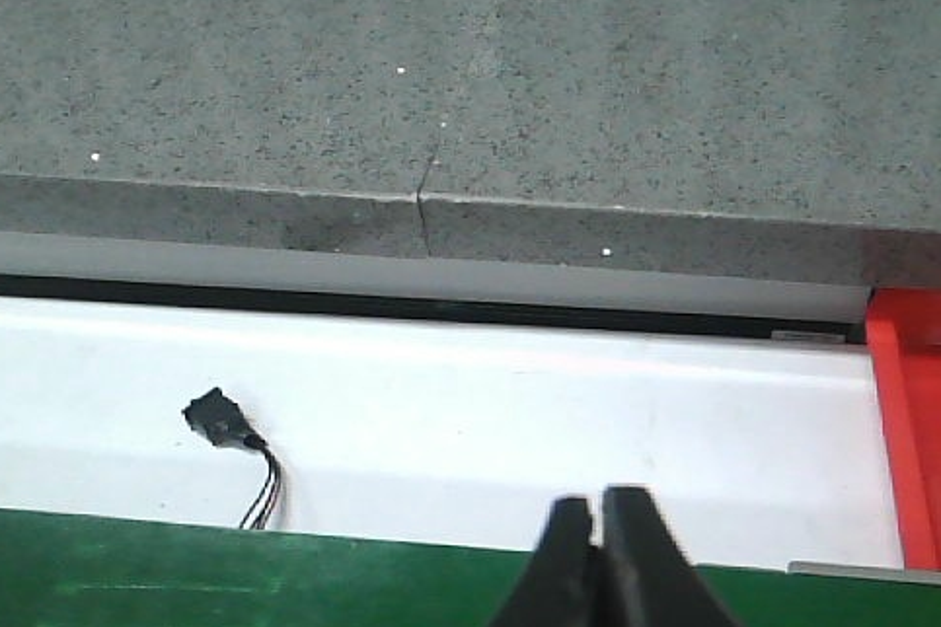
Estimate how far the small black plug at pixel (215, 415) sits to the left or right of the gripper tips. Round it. left: 19 cm
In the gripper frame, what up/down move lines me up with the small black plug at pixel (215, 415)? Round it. down: 15 cm
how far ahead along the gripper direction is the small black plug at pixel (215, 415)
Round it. 33 cm
